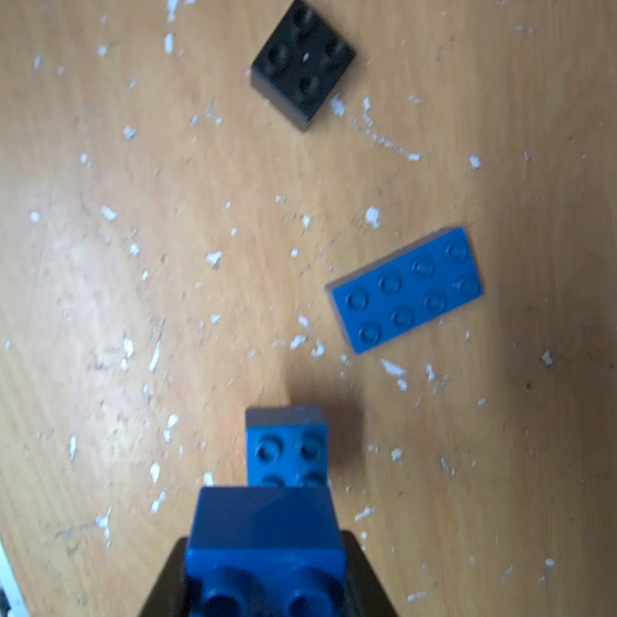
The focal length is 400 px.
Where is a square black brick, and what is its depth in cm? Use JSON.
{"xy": [300, 64], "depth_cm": 16.0}
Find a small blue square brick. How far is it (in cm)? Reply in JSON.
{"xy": [265, 554], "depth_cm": 7.2}
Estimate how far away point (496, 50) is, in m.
0.177
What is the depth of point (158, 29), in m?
0.173
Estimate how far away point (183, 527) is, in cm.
22.1
